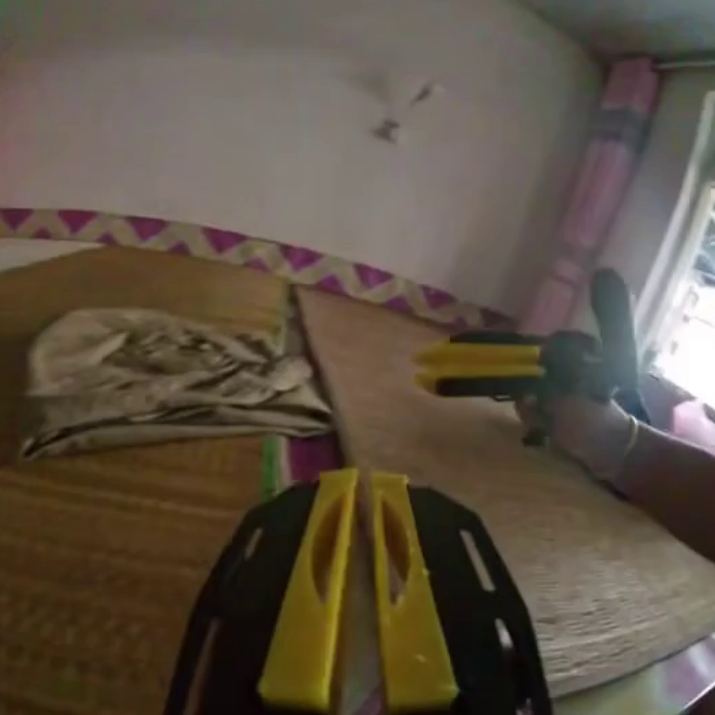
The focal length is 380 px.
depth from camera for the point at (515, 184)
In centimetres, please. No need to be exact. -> 215
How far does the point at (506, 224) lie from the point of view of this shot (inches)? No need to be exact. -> 87
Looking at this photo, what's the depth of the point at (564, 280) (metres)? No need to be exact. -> 2.09
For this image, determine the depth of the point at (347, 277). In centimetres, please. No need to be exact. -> 206
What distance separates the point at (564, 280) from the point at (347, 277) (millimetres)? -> 1248
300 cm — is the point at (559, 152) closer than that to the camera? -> yes
